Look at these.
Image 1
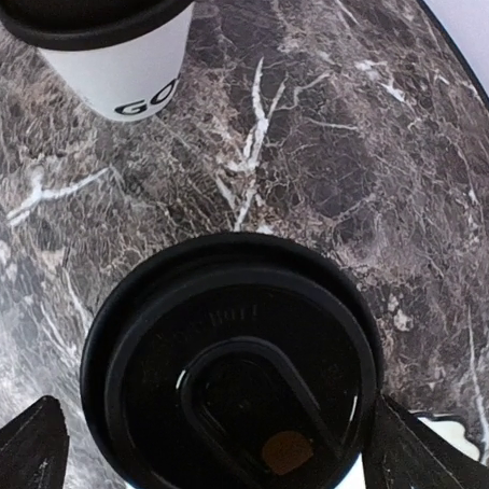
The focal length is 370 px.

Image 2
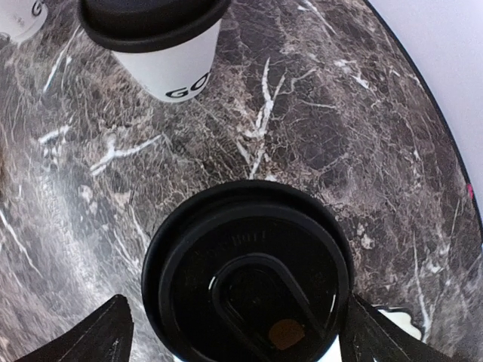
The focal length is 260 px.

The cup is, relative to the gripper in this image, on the left.
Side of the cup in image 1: left.
